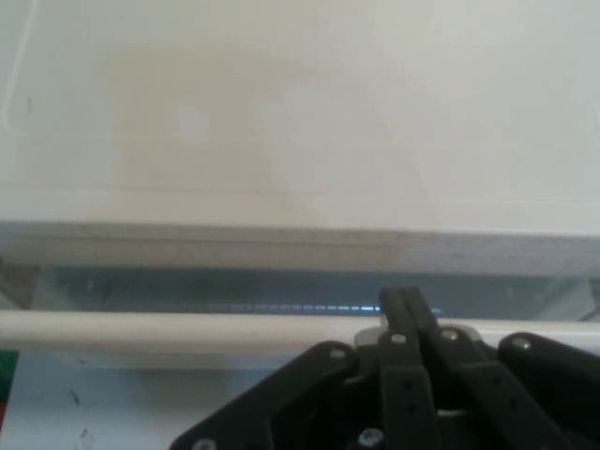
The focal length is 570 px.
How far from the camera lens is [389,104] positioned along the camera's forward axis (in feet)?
1.127

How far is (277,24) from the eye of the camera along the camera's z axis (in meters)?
0.367

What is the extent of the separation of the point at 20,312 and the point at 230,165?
13.0 cm

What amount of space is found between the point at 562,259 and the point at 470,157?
0.078 metres

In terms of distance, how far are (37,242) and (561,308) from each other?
31.6cm

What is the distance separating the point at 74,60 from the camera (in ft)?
1.113

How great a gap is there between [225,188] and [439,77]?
0.508ft

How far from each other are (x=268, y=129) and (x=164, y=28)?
0.325 ft

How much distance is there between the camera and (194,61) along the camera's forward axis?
0.347 metres

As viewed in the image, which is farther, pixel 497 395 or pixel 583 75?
pixel 583 75

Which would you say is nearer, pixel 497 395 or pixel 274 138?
pixel 497 395

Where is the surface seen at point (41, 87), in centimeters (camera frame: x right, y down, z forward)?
(-14.8, -7.8, 32.8)

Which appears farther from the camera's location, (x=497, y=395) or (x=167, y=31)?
(x=167, y=31)

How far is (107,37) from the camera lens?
34.9 centimetres

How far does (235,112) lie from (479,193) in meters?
0.147

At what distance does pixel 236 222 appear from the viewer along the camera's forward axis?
0.299 metres

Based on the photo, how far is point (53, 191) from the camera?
0.299 meters

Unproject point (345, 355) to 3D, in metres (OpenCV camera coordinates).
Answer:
(0.010, 0.030, 0.131)

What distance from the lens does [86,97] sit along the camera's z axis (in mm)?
328

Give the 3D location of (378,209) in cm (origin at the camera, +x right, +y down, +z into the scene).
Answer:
(4.2, -0.8, 30.9)

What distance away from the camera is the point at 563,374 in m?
0.127
